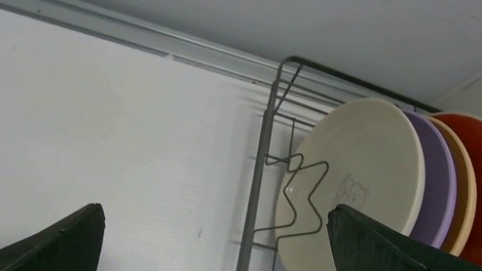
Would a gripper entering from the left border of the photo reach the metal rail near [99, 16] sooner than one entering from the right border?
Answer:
yes
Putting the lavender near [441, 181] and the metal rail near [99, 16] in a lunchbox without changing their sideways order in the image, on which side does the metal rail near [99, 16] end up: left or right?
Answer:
left
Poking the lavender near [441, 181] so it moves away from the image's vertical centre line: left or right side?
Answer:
left
